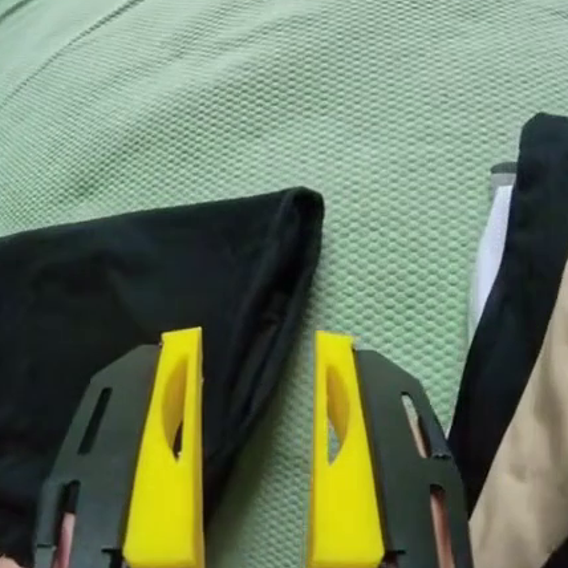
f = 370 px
<question>Can you tell how far the point at <57, 406> is from the camera? No need to be exact.</question>
<answer>29cm.</answer>
<question>Tell me how far it is between the point at <401, 295> and the point at <226, 112>. No need to be exact.</question>
<answer>21cm.</answer>
<question>How far off is the point at <499, 548> from whoever took this picture? No need to be exact.</question>
<answer>10cm.</answer>
<question>Camera-to-point at <226, 112> range? No need to be exact.</question>
<answer>30cm.</answer>
<question>Does the camera see the point at <526, 466> from a shorter distance than the point at <401, 295>? (Y/N)</question>
<answer>Y.</answer>
<question>I'd like the distance from the camera to the point at <478, 44>. No need to be exact.</question>
<answer>26cm.</answer>
<question>I need to know: is the point at <40, 73> over 20cm from the camera? (Y/N)</question>
<answer>Y.</answer>
